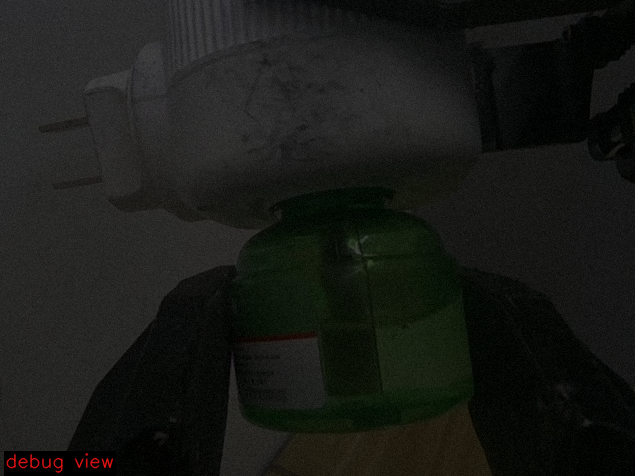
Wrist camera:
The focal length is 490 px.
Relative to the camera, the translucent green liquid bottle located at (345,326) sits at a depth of 7.4 cm.
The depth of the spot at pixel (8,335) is 18.0 cm.
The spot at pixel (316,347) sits 7.5 cm from the camera.
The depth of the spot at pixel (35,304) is 19.0 cm.
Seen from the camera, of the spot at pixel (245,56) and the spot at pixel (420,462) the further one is the spot at pixel (420,462).
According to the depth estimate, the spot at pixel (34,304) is 19.0 cm from the camera.
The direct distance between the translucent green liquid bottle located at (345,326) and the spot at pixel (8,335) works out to 16.1 cm.
